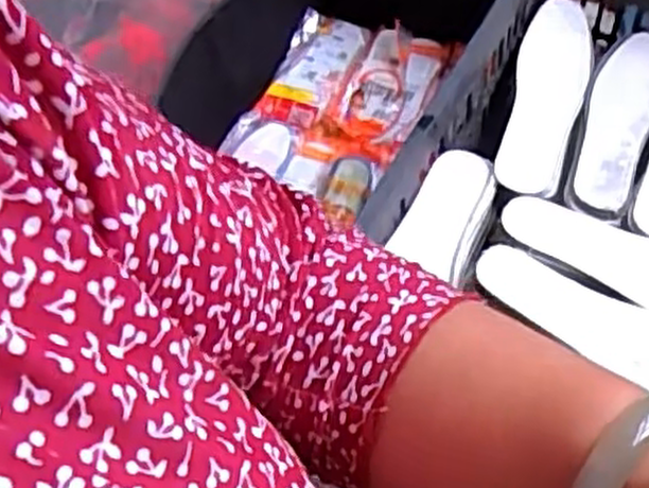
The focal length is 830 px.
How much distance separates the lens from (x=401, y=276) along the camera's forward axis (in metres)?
0.331

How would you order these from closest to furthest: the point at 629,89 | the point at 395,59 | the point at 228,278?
the point at 228,278 < the point at 629,89 < the point at 395,59

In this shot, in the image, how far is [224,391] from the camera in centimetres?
25.2

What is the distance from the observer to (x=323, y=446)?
312 mm

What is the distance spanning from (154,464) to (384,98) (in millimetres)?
872

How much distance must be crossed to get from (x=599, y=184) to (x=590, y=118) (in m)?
0.076

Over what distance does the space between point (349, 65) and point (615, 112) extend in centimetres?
40.7

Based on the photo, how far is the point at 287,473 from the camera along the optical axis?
0.879ft

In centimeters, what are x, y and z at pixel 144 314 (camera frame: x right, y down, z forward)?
(-4.7, 1.9, 22.8)

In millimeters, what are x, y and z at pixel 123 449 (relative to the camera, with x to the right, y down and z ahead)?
(-50, 52, 214)

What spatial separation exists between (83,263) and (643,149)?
0.672 meters

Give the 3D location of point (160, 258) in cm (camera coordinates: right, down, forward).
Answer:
(-4.8, 0.5, 25.5)

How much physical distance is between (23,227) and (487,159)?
24.07 inches

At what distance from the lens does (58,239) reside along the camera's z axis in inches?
8.24

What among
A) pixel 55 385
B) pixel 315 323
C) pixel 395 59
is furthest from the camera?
pixel 395 59

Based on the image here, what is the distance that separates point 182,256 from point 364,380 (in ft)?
0.269

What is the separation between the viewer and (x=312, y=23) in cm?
114.0

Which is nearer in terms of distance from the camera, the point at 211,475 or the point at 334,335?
the point at 211,475

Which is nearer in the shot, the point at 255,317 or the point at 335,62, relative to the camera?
the point at 255,317

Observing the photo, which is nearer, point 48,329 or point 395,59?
point 48,329

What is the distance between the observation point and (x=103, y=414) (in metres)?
0.209

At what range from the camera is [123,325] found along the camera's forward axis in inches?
8.79

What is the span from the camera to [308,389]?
1.022 ft
